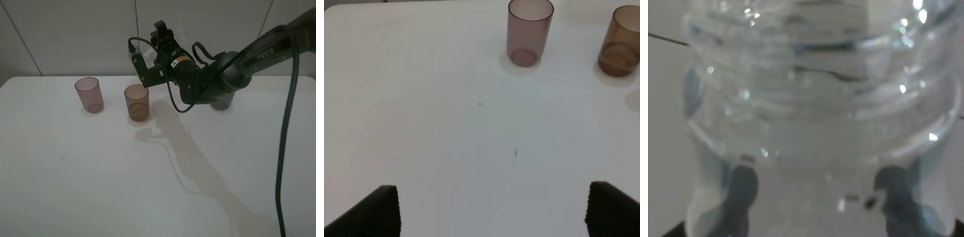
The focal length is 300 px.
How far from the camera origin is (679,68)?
31.7 cm

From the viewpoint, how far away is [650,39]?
0.33 metres

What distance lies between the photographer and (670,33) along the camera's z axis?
12.96 inches

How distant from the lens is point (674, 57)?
0.32 m

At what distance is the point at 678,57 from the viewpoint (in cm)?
32.2

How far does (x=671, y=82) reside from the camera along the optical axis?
311 mm

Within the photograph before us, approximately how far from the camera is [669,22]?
1.088ft

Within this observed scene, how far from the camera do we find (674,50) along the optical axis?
1.065ft
